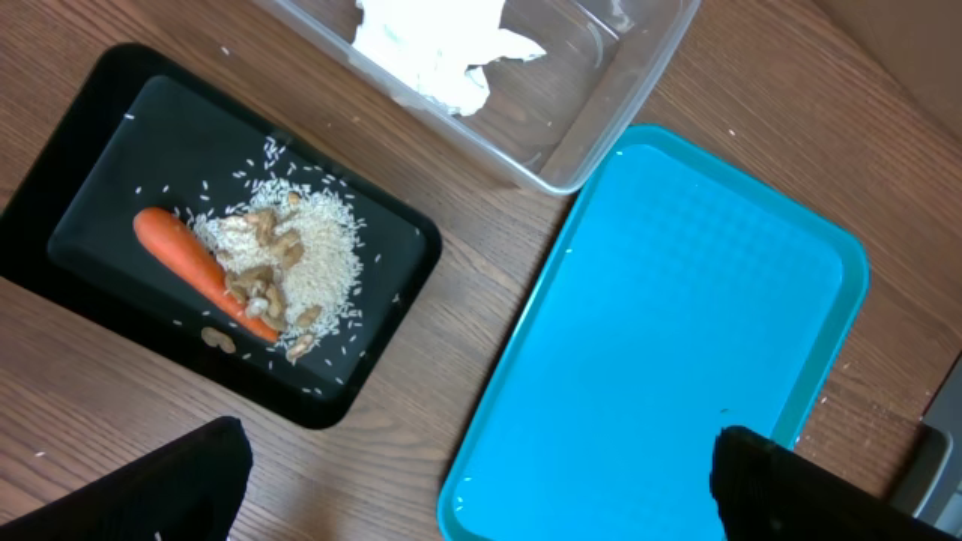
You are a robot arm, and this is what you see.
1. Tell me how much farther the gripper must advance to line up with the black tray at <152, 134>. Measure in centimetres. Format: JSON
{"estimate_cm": 30.7}
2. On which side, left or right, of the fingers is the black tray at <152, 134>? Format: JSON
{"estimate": "left"}
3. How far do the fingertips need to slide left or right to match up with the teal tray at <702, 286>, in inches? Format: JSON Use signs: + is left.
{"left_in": -8.1}
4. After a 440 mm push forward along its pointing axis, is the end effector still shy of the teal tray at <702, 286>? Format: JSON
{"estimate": false}
